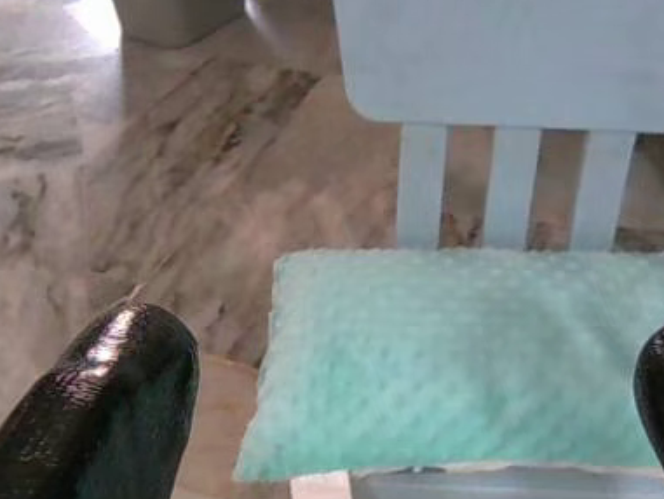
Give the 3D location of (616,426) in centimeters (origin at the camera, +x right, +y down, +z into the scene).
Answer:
(22.4, 13.9, 53.8)

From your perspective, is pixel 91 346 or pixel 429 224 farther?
pixel 429 224

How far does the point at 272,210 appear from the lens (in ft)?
4.47

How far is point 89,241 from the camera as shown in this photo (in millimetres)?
1315

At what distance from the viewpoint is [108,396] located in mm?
78

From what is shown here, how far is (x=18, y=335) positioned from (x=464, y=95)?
831mm

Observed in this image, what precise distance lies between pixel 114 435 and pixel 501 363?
52.5cm

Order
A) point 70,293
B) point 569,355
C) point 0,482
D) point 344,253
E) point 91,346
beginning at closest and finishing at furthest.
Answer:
point 0,482, point 91,346, point 569,355, point 344,253, point 70,293

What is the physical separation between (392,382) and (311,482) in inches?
4.01

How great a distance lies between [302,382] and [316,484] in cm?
8.1

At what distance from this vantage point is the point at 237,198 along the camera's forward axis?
4.579ft

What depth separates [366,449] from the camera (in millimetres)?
552

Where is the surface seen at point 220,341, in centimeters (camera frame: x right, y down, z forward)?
(-17.2, 14.3, 111.5)

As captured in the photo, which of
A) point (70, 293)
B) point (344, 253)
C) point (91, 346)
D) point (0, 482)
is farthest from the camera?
point (70, 293)

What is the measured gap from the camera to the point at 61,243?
4.313 ft

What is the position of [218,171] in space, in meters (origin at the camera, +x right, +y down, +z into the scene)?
(-0.225, -0.155, 1.465)

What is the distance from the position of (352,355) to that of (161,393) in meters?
0.50

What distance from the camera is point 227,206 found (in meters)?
1.38

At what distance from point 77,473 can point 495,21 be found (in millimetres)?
637

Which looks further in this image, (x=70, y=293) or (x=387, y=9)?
(x=70, y=293)

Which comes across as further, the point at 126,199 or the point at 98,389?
the point at 126,199

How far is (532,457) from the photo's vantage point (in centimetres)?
54.4

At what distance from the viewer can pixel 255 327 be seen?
113.4 cm
